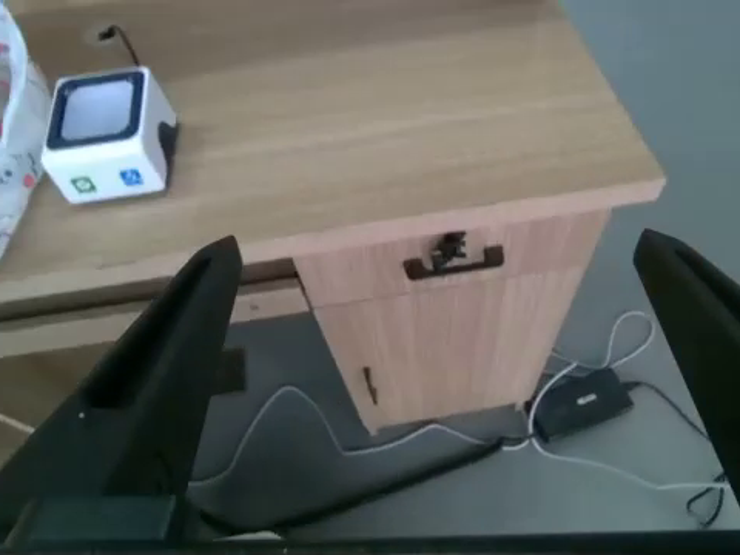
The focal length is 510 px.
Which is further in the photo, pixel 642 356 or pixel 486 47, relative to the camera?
pixel 642 356

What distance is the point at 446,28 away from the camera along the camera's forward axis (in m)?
0.609

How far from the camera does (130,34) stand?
66.9cm

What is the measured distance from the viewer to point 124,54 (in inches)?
25.34

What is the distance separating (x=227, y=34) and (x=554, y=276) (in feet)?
1.677

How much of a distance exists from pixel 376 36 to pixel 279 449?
83.6 cm

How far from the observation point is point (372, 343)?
2.240 feet

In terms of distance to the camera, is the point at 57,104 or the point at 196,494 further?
the point at 196,494

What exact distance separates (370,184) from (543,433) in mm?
786

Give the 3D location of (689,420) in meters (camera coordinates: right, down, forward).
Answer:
(0.681, 0.304, 1.031)

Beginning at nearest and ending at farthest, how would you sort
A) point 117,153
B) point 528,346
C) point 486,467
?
1. point 117,153
2. point 528,346
3. point 486,467

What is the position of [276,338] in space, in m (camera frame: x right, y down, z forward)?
(-0.219, 0.144, 1.213)

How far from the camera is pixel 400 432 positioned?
1.080 metres

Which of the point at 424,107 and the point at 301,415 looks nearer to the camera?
the point at 424,107

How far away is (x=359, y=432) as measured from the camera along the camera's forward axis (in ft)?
3.557

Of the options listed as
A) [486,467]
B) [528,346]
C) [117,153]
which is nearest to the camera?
[117,153]

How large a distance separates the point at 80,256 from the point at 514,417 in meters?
0.886

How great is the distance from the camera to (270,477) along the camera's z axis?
3.474 ft

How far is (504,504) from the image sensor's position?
0.994 m

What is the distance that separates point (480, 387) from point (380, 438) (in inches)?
11.17

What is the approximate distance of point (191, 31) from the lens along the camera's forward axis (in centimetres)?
65.8

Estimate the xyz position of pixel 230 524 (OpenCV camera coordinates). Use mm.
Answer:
(-278, 497, 1025)

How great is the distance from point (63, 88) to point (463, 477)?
93.1cm
